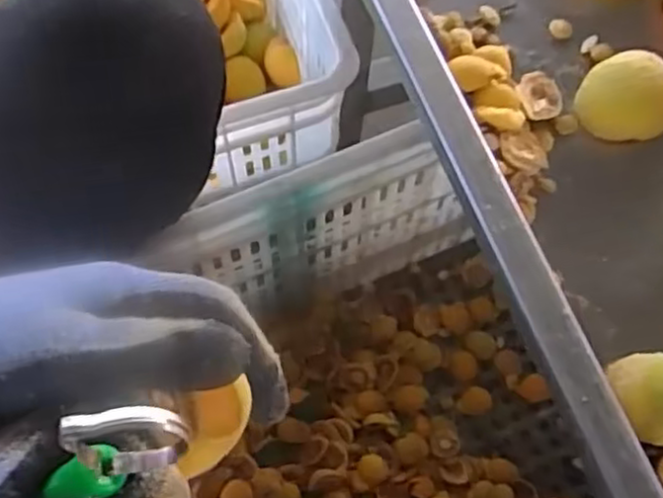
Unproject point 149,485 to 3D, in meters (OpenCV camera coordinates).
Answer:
(-0.056, 0.073, 0.212)

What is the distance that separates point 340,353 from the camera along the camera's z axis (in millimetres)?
766

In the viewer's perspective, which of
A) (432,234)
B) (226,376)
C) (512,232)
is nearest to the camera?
(226,376)

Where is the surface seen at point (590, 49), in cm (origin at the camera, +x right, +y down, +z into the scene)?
(15.7, -12.1, 46.7)

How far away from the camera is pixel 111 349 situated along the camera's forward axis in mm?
230

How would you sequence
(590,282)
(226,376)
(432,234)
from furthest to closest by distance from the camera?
(432,234), (590,282), (226,376)

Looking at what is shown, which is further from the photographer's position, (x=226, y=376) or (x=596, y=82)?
(x=596, y=82)

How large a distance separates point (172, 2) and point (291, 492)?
1.472ft

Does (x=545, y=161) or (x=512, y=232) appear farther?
(x=545, y=161)

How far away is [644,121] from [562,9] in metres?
0.101

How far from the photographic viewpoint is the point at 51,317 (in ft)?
0.760

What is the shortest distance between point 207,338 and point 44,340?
2.08 inches

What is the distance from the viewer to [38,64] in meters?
0.361

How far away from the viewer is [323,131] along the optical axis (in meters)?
0.687

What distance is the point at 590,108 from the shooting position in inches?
17.44

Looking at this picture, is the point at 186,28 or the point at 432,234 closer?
the point at 186,28

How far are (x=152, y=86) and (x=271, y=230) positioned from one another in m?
0.250

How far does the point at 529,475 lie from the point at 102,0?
0.599 meters

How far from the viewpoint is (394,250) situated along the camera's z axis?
30.79 inches

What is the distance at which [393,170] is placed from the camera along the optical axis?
0.624 metres

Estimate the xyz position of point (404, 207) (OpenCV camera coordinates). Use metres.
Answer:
(0.068, -0.039, 0.699)

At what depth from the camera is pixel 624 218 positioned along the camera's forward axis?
0.421 meters

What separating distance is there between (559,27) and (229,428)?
1.150 feet
